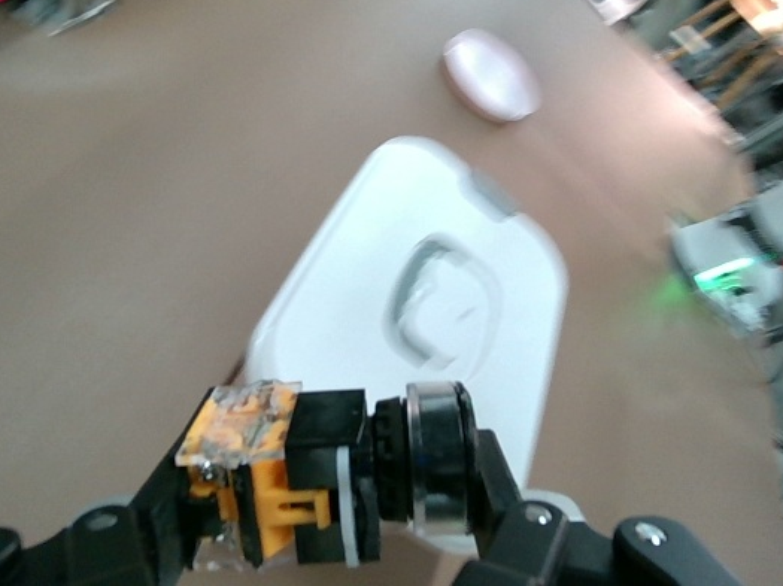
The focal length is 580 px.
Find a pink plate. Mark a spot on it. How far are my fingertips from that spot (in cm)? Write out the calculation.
Where the fingertips would meet: pixel (339, 453), depth: about 16.4 cm
Pink plate: pixel (491, 76), depth: about 102.4 cm
Forward = object depth - fingertip depth = 102.4 - 16.4 = 86.0 cm
Right of the fingertips: about 21.5 cm
Down from the fingertips: about -34.2 cm
Distance = sqrt(forward^2 + right^2 + down^2) = sqrt(86.0^2 + 21.5^2 + (-34.2)^2) = 95.0 cm
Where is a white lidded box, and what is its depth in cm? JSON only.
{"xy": [416, 318], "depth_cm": 45.7}
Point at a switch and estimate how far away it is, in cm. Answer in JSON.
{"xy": [328, 473], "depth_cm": 12.0}
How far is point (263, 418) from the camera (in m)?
0.138
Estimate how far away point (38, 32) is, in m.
0.586
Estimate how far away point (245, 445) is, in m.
0.128
